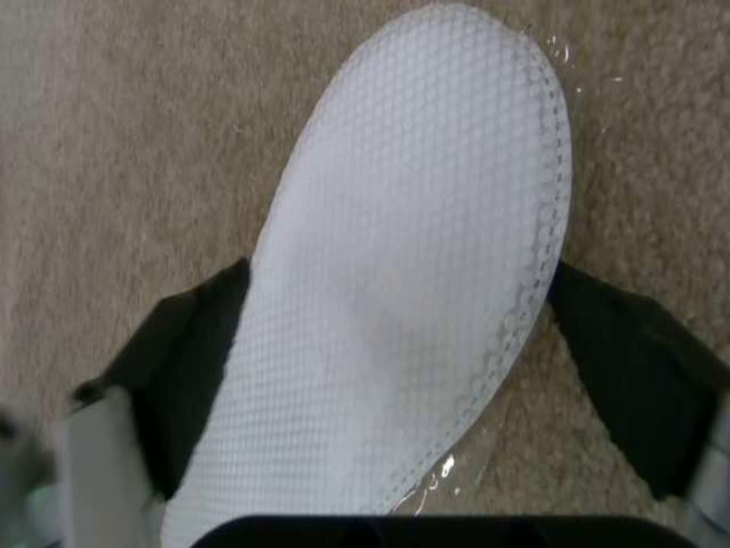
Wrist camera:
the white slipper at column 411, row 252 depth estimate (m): 0.147
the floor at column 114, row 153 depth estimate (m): 0.289
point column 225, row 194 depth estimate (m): 0.220
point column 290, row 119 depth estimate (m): 0.198
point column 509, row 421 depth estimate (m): 0.136
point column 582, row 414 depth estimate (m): 0.125
